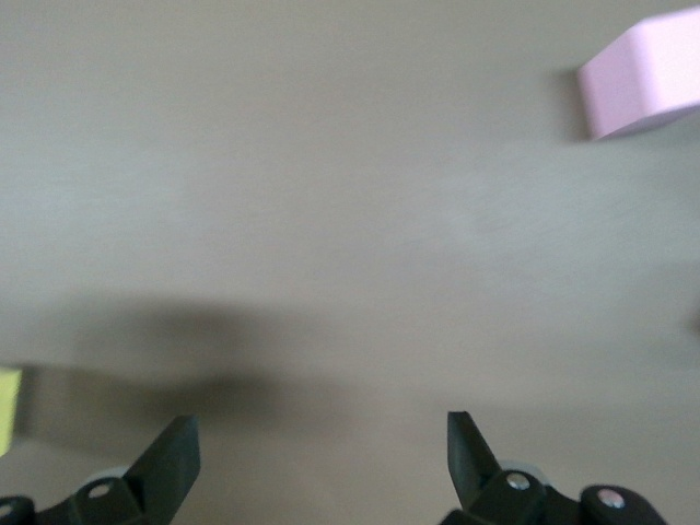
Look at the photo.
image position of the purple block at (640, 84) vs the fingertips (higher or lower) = Higher
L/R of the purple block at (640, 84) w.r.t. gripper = Right
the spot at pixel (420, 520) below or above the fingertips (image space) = Below
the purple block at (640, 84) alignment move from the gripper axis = Right 20.4 cm, up 16.5 cm
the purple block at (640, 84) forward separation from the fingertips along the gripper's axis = 13.4 cm
